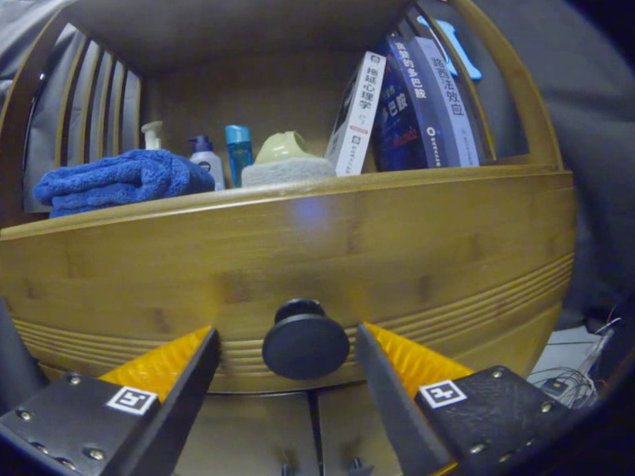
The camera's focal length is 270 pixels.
What's the depth of the point at (417,332) in this frame, in mm? Answer in JSON. -> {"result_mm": 172}
I want to know how far the folded blue towel at pixel (119,181) is from the camera. I need it in mm. Answer in JSON. -> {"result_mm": 182}
From the camera, how far is the round black knob at pixel (304,339), in mm? Answer in JSON. -> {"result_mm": 126}
Which is the far one, the point at (477,316) or the countertop at pixel (280,188)? Answer in JSON. -> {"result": "point at (477,316)"}
Verify: the point at (318,81) has smaller depth from the camera than the point at (108,85). Answer in JSON. -> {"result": false}
